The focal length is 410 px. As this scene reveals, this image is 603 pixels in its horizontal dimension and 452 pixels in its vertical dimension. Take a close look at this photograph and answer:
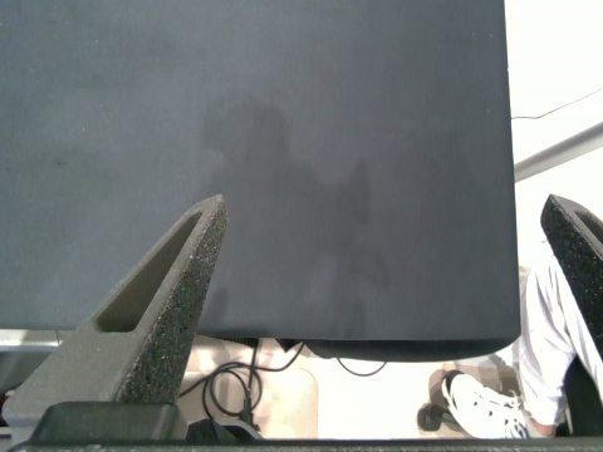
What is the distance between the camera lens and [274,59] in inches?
13.14

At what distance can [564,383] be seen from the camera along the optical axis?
0.74 m

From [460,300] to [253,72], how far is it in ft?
0.82

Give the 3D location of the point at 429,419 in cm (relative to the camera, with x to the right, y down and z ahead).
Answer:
(33.5, 50.9, 103.3)

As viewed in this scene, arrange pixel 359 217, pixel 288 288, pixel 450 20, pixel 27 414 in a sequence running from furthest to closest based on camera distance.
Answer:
1. pixel 450 20
2. pixel 359 217
3. pixel 288 288
4. pixel 27 414

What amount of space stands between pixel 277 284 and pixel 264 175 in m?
0.08

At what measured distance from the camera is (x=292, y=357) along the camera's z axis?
101.6 centimetres

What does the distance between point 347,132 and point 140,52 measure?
0.17 metres

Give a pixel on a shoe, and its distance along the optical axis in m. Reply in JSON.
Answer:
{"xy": [480, 406], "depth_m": 0.953}

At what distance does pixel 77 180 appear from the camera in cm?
28.9

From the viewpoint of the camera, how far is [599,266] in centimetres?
8.7

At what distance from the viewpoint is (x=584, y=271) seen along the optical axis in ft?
0.31

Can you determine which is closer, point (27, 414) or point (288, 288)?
point (27, 414)

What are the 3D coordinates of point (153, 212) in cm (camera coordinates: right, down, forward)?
(-10.1, -0.9, 29.5)

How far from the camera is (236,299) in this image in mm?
296

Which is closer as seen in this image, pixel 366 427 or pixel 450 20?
pixel 450 20

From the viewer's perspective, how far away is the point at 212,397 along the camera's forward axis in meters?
0.96

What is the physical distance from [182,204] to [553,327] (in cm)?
71.4
